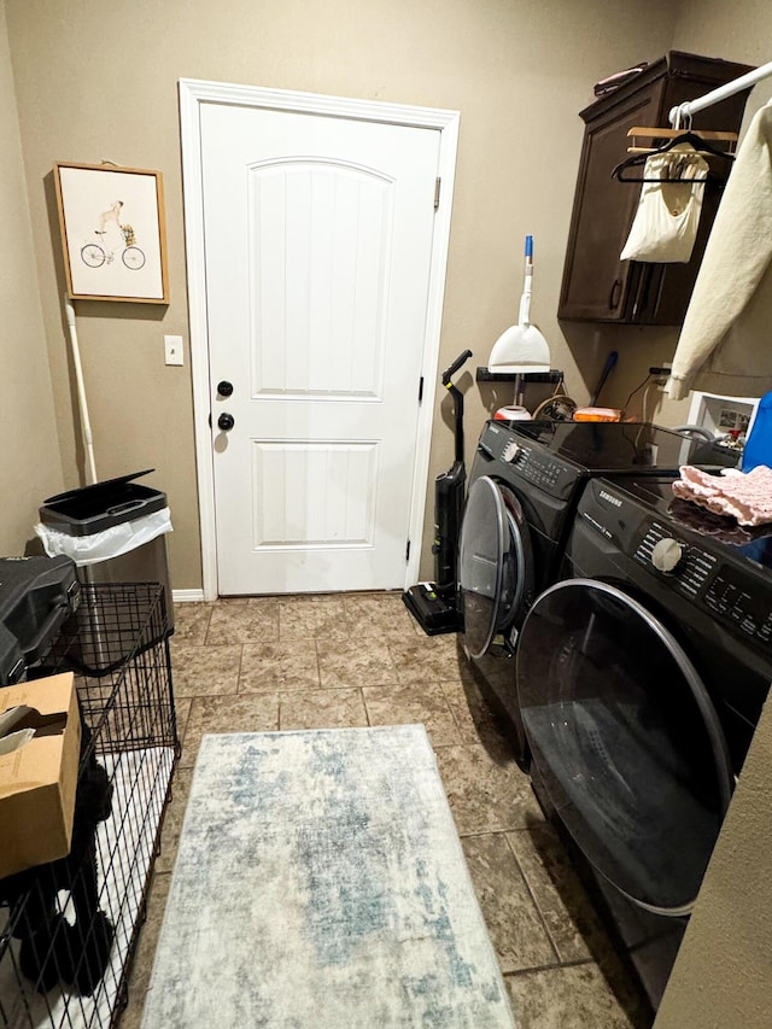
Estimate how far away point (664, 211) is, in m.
1.587
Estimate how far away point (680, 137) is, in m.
1.569
